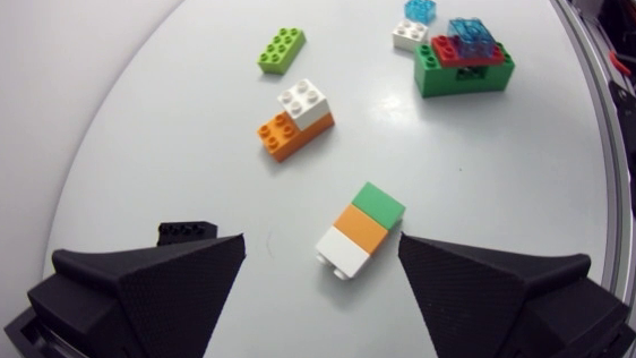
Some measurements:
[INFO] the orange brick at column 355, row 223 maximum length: 3.1 cm
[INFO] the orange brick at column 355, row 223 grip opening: 1.8 cm
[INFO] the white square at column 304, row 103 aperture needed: 3.0 cm
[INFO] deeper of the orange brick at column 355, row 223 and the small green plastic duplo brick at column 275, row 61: The small green plastic duplo brick
